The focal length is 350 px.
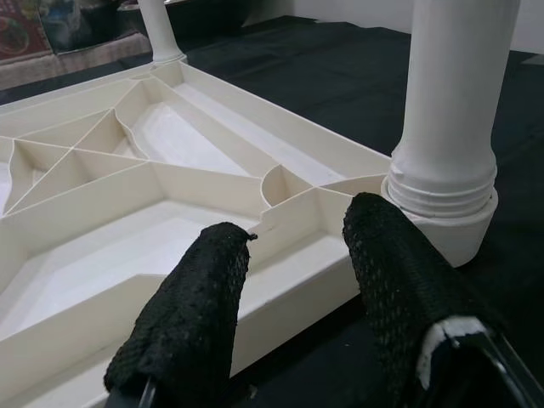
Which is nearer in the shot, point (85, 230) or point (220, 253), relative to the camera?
point (220, 253)

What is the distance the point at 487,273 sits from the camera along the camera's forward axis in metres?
0.17

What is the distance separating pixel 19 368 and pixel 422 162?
19.1cm

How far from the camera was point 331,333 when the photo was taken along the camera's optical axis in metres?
0.16

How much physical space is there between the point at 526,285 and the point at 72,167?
0.31 m

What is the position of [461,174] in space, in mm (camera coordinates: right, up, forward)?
(82, 12, 151)

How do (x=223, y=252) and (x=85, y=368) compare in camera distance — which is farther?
(x=85, y=368)

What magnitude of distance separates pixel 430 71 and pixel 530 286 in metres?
0.11

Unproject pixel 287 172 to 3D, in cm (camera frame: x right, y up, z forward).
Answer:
(0.9, 1.9, 22.3)

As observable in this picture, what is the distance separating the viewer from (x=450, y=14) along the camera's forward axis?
0.412 feet

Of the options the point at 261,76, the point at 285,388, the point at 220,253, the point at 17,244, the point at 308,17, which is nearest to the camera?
the point at 220,253

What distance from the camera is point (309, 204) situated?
0.620 ft

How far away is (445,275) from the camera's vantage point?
6.3 centimetres

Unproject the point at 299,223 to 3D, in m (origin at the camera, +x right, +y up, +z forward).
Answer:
(0.014, -0.011, 0.190)

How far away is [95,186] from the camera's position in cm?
23.0

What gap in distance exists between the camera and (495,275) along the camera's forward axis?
0.17m

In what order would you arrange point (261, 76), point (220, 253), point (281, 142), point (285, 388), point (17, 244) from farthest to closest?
point (261, 76) → point (281, 142) → point (17, 244) → point (285, 388) → point (220, 253)

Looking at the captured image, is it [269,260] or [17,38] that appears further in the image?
[17,38]

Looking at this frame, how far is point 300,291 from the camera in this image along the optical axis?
0.15 metres

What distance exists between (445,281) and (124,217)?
0.743ft

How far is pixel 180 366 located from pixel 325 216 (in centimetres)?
14.6

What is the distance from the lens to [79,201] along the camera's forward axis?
9.01 inches

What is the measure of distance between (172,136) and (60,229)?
14.5cm
